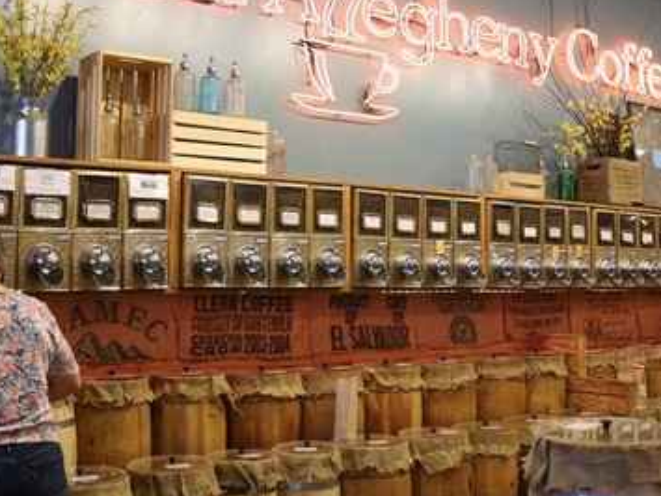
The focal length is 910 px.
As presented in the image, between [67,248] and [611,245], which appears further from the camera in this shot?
[611,245]

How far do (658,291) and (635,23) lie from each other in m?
2.13

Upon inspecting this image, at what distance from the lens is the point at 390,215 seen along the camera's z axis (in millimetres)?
4819

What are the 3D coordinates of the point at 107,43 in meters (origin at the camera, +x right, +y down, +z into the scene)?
(-1.08, -0.99, 4.49)

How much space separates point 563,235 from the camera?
5.61 m

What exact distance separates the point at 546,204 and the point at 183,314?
235 centimetres

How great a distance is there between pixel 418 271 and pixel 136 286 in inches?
61.6

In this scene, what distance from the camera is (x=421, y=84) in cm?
561

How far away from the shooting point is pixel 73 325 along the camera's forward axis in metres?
4.26

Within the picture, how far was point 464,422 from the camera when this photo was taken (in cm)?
471

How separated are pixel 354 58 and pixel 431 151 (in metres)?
0.78

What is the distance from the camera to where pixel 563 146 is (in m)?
6.25

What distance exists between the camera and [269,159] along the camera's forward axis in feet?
15.6

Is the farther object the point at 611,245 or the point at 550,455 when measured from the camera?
the point at 611,245

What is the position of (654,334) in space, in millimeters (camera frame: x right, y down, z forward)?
(2439, 654, 6690)

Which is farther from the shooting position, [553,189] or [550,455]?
[553,189]

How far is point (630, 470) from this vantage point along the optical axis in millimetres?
1901

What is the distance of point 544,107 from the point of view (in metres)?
6.28

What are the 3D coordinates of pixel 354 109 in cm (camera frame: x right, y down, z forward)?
(14, -81, 531)

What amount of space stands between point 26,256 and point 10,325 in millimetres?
929

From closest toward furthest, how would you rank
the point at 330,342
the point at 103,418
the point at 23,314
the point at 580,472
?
the point at 580,472, the point at 23,314, the point at 103,418, the point at 330,342

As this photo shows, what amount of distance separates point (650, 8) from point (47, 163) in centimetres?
525

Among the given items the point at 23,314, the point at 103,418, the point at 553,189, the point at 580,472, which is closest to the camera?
the point at 580,472
